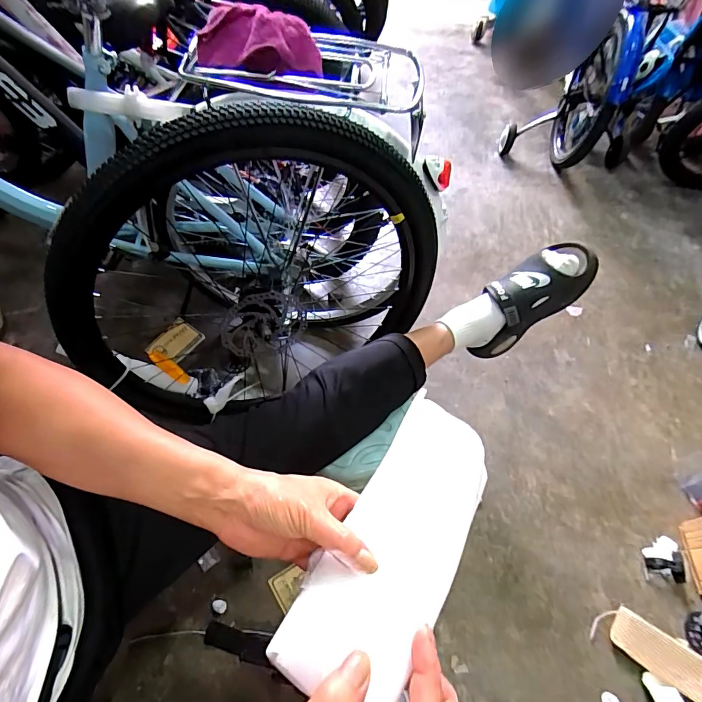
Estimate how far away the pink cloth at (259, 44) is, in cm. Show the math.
Edges: (196, 37), (321, 54)
Real span ≈ 17.3 cm
Apparent span = √((321 - 196)² + (54 - 37)²) = 126 px
Focal length ≈ 420 px
Depth = focal length × real span / apparent span = 420 × 17.3 / 126 = 57.7 cm
